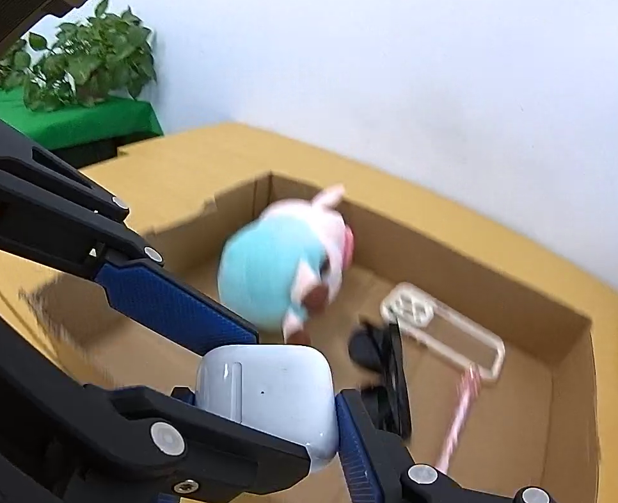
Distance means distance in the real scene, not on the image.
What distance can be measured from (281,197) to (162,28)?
90.6 cm

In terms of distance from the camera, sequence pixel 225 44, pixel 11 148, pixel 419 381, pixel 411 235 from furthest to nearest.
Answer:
1. pixel 225 44
2. pixel 411 235
3. pixel 419 381
4. pixel 11 148

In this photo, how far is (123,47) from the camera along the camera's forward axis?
3.070 ft

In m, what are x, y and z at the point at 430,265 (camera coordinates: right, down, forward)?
(0.140, 0.014, 0.440)

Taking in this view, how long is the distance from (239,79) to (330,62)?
0.881 ft

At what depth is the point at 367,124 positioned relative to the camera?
0.859 metres

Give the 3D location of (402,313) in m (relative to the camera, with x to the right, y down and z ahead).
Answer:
(0.104, 0.066, 0.423)

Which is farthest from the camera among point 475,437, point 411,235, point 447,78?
point 447,78

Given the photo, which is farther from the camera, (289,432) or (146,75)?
(146,75)

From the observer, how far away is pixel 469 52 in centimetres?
68.3

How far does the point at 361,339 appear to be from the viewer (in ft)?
1.231

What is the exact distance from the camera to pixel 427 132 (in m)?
0.799

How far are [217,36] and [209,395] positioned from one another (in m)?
1.074

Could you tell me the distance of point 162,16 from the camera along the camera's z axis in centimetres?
99.4

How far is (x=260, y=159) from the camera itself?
0.792m

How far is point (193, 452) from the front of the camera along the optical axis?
2.44 inches

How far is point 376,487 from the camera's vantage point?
72mm

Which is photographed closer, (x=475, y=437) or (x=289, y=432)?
(x=289, y=432)

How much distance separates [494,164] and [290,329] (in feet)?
2.130

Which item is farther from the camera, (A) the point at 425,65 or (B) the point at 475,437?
(A) the point at 425,65

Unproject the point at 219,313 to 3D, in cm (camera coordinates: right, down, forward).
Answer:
(-2.8, 1.9, 12.0)

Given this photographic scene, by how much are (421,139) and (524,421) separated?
0.635 meters

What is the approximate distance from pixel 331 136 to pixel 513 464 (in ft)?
2.603
